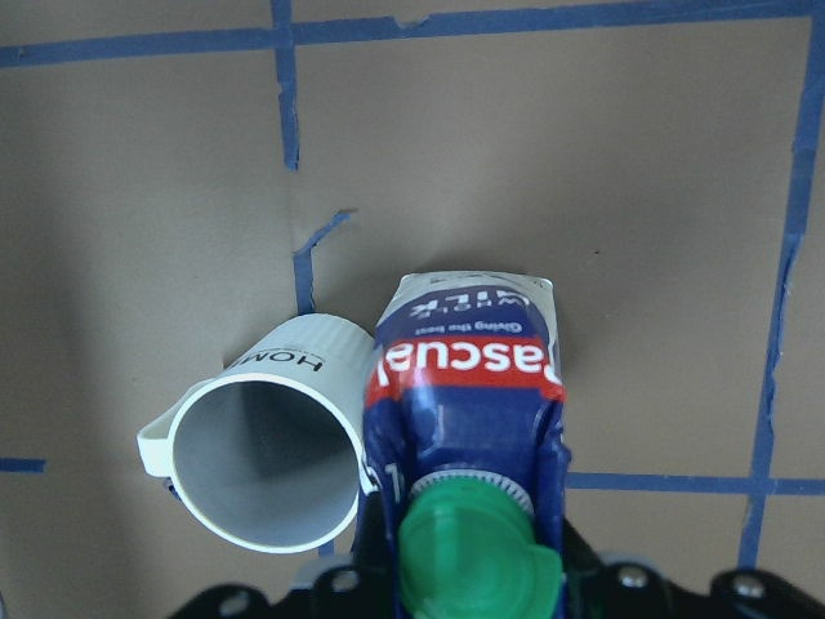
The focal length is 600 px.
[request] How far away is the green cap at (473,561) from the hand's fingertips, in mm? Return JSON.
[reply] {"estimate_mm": 42}
